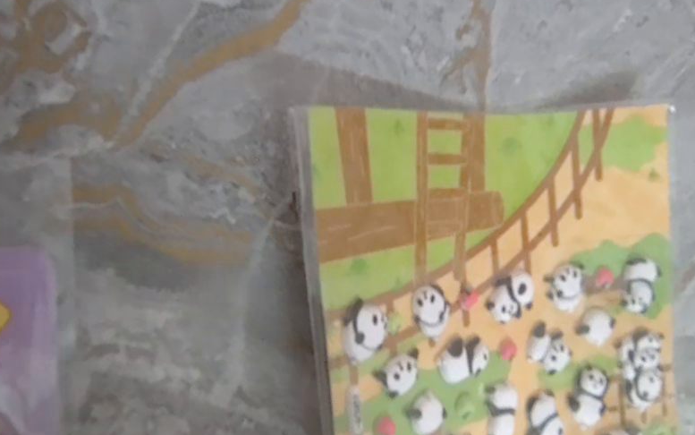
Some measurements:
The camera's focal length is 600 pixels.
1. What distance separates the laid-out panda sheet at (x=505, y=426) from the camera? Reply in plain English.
It's 0.129 metres away.
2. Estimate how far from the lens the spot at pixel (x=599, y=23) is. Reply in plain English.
Roughly 0.149 metres.
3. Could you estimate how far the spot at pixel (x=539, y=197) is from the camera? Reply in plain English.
Somewhere near 0.138 metres.
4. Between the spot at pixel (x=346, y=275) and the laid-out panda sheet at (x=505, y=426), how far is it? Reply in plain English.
About 0.050 metres apart.
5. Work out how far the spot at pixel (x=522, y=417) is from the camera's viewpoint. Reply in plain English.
Depth: 0.132 metres.
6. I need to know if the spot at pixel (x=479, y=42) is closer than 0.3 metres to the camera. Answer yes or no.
Yes.
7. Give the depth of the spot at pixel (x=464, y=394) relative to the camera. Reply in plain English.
The camera is 0.126 metres from the spot at pixel (x=464, y=394).
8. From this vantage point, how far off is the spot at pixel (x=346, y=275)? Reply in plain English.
Roughly 0.117 metres.
